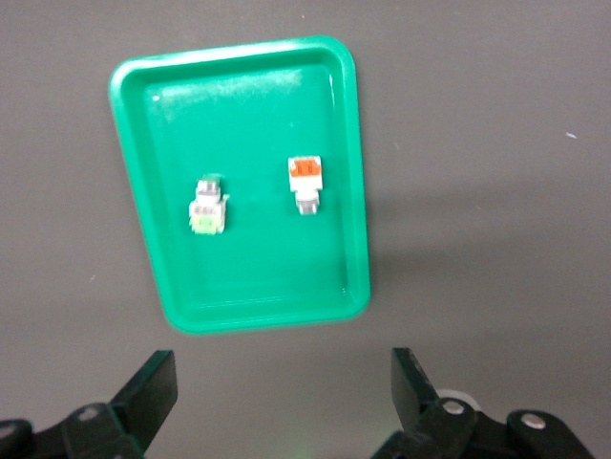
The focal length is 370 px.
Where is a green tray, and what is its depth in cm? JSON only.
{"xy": [230, 112], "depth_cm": 42.6}
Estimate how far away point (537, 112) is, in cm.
42.7
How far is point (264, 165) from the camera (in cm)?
44.5
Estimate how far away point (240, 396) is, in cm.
54.4
